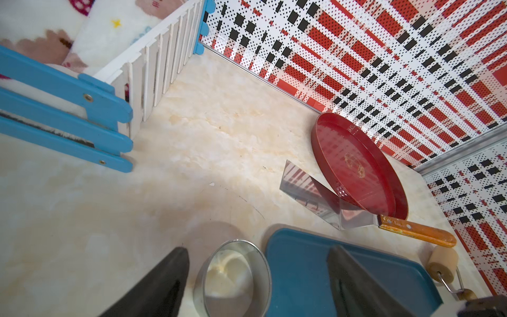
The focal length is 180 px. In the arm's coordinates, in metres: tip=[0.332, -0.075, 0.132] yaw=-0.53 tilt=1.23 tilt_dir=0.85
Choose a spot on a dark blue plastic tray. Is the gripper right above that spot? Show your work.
Dark blue plastic tray: at (296, 250)
Where the gripper would land: (204, 283)
Offset right in the picture ≈ 0.124 m
Offset up in the picture ≈ 0.045 m
Picture right, in the arm's axes = (cos(yaw), sin(yaw)) = (cos(-0.53), sin(-0.53)) = (0.863, -0.506)
Picture up, in the arm's axes = (-sin(yaw), cos(yaw)) = (0.506, 0.863)
Move = offset right × picture right + offset up × picture up = 0.124 × (0.863, -0.506) + 0.045 × (0.506, 0.863) = (0.130, -0.024) m
Goal = tip + move = (0.332, -0.075) + (0.130, -0.024) = (0.462, -0.099) m
Distance to move = √(0.130² + (-0.024)²) = 0.132 m
Lined up (within 0.02 m)? 0.132 ≥ 0.02, so no
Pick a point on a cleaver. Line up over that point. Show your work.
Cleaver: at (337, 210)
Where the gripper would land: (204, 283)
Offset right in the picture ≈ 0.236 m
Offset up in the picture ≈ 0.125 m
Picture right, in the arm's axes = (cos(yaw), sin(yaw)) = (cos(-0.53), sin(-0.53)) = (0.863, -0.506)
Picture up, in the arm's axes = (-sin(yaw), cos(yaw)) = (0.506, 0.863)
Move = offset right × picture right + offset up × picture up = 0.236 × (0.863, -0.506) + 0.125 × (0.506, 0.863) = (0.267, -0.012) m
Goal = tip + move = (0.332, -0.075) + (0.267, -0.012) = (0.599, -0.087) m
Distance to move = √(0.267² + (-0.012)²) = 0.267 m
Lined up before moving (within 0.02 m)? 0.267 ≥ 0.02, so no
